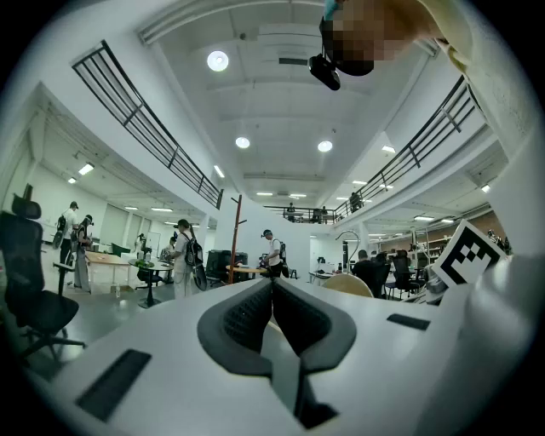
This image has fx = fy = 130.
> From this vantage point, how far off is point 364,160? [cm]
approximately 539 centimetres
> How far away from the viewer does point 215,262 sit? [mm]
approximately 4395 millimetres
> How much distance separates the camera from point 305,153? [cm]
approximately 589 centimetres
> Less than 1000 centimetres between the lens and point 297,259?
yes
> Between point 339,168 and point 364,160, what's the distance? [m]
approximately 1.41 metres
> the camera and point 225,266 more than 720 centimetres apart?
no
